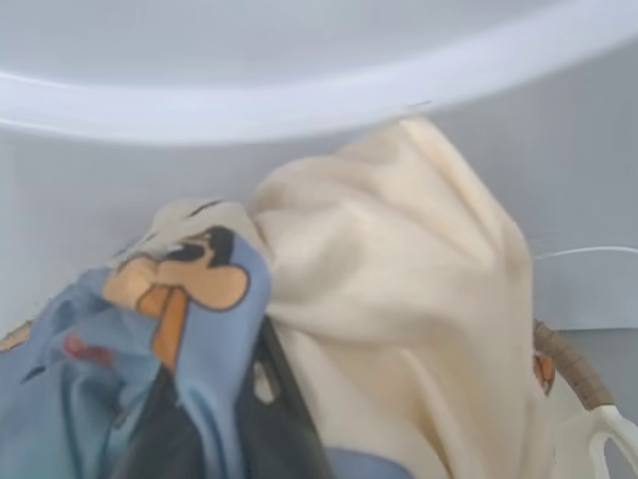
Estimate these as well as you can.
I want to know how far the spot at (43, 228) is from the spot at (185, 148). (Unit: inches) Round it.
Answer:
They're about 3 inches apart.
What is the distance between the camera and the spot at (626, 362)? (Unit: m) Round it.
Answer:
About 0.39 meters from the camera.
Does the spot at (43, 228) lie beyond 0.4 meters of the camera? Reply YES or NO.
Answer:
NO
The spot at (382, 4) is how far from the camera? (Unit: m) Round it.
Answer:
I'd say 0.18 meters.
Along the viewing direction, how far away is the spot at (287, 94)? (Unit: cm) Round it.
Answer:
20 centimeters or so.
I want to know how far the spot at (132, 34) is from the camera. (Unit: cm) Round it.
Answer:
I'd estimate 17 centimeters.
